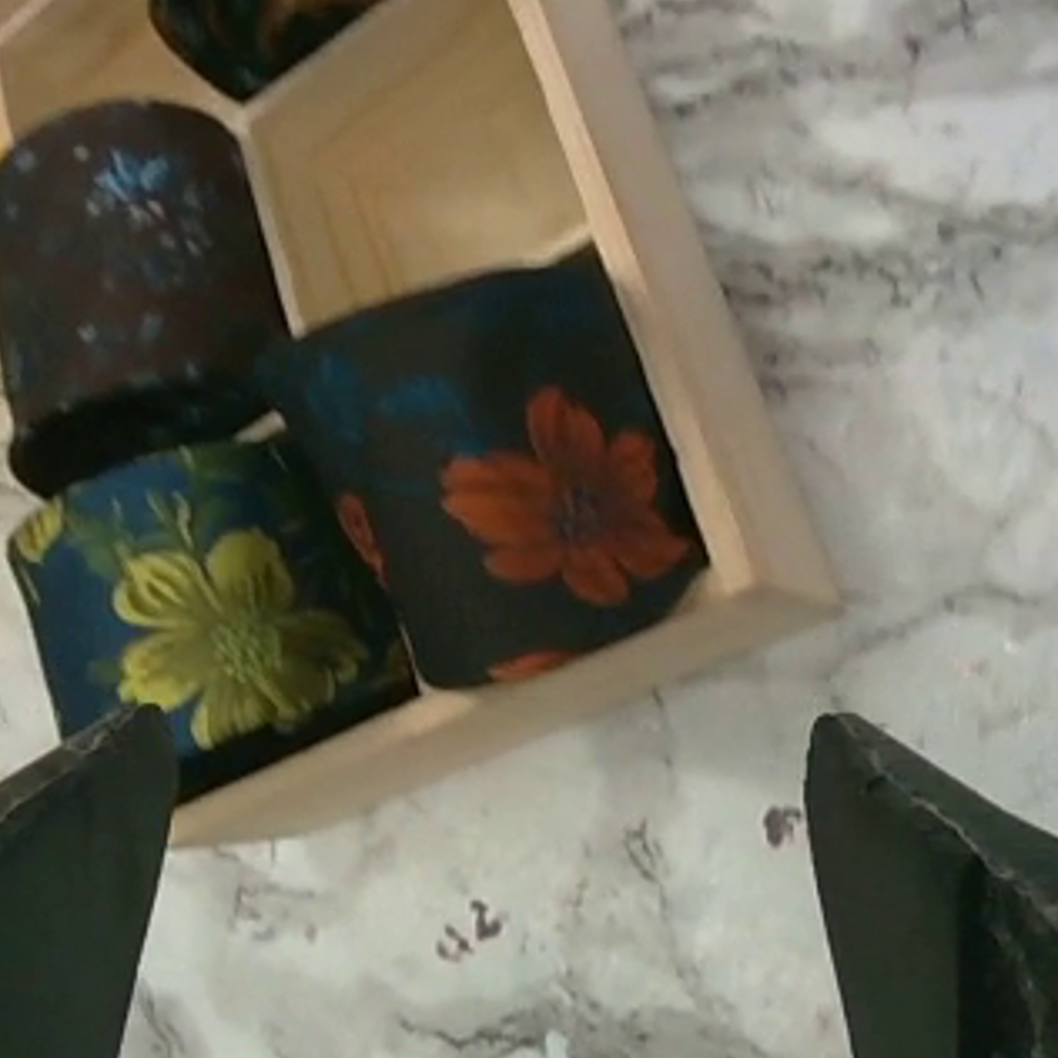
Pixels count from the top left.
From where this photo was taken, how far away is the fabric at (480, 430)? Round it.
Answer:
The distance between the lens and the fabric at (480, 430) is 22cm.
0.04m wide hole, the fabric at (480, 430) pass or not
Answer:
no
